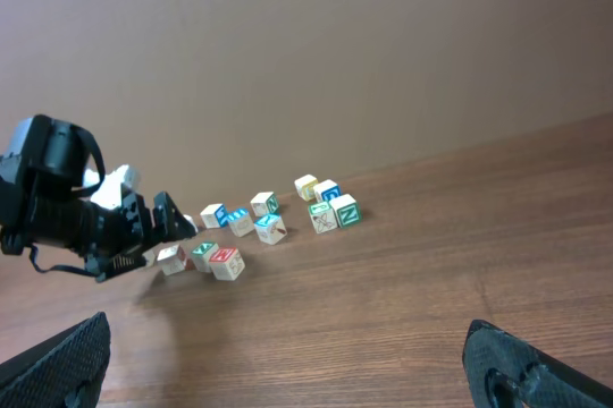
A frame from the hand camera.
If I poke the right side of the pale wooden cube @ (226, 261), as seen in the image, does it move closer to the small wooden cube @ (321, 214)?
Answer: no
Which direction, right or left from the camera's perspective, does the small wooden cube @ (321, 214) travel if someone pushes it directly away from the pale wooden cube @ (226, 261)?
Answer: right
